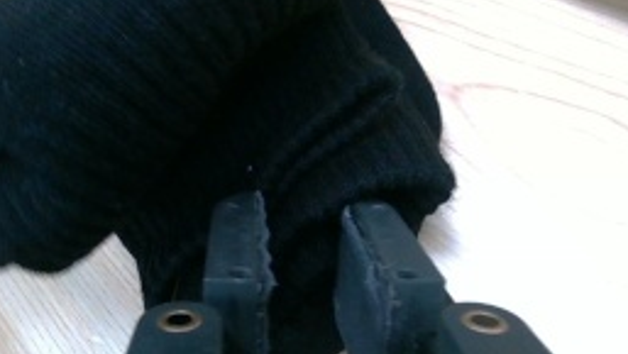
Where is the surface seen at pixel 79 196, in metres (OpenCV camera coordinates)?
(-0.033, 0.003, 0.072)

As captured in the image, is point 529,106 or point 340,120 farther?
point 529,106

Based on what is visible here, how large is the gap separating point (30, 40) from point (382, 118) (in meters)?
0.056

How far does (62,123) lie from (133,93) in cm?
1.0

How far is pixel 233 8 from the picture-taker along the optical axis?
0.246 feet

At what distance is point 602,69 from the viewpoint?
128 millimetres

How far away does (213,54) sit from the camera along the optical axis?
75 millimetres

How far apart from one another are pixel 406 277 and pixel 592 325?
57 millimetres

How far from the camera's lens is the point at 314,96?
0.292 ft

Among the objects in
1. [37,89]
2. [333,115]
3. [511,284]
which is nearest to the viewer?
[37,89]

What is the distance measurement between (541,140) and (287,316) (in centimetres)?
7.1

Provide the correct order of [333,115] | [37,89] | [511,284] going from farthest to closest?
1. [511,284]
2. [333,115]
3. [37,89]

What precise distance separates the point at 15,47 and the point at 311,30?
0.151 feet

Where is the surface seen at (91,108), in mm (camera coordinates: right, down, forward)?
(-29, -9, 68)

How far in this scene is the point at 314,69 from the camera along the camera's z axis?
3.50 inches

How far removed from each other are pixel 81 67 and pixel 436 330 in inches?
2.24

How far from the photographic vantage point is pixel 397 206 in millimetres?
97

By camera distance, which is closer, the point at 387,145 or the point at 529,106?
the point at 387,145

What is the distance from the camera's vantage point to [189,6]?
0.068 meters

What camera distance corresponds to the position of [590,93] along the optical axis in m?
0.126

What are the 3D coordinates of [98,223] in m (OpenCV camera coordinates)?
(-0.032, 0.007, 0.076)

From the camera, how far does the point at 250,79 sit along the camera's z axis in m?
0.099

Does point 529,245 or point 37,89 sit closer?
point 37,89
